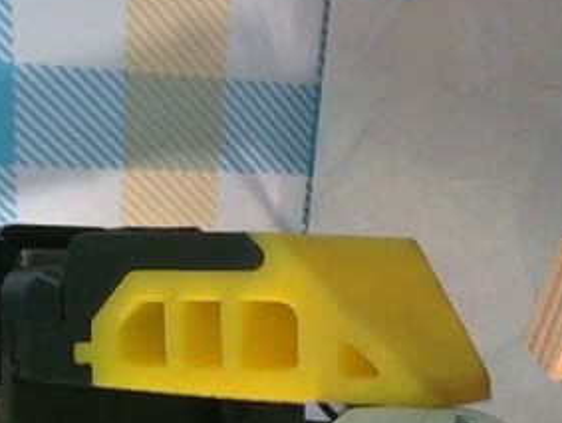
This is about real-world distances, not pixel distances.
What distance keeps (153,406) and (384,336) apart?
7.5cm

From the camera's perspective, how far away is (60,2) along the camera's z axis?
2.227 ft

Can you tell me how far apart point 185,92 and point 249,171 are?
0.094m

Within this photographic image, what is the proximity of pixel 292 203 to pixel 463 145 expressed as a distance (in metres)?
0.348

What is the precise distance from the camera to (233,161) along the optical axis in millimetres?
753

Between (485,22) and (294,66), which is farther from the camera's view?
(294,66)

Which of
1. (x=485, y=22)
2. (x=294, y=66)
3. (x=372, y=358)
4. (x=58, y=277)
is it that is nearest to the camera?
(x=372, y=358)

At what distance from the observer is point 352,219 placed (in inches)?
24.34

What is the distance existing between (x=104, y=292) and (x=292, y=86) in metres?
0.627

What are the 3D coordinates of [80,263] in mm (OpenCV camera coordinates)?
(-34, 9, 141)

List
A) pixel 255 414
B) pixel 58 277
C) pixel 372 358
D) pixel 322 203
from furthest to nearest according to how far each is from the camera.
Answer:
pixel 322 203 > pixel 255 414 > pixel 58 277 > pixel 372 358

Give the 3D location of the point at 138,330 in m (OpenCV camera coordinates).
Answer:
(-0.023, 0.020, 0.134)

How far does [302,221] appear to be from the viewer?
789mm

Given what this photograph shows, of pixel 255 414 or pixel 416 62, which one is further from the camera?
pixel 416 62

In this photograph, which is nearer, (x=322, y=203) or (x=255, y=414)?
(x=255, y=414)

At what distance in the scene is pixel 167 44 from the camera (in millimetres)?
709

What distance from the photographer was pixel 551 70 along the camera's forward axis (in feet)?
1.193

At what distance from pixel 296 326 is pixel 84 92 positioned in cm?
61.6

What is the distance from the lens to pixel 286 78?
0.744m

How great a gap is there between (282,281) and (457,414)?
0.035 m

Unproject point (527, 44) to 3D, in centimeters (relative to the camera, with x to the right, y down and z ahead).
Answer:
(12.4, -8.4, 38.4)

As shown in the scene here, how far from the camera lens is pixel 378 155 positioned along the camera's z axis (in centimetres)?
56.9

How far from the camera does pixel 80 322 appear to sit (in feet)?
0.458
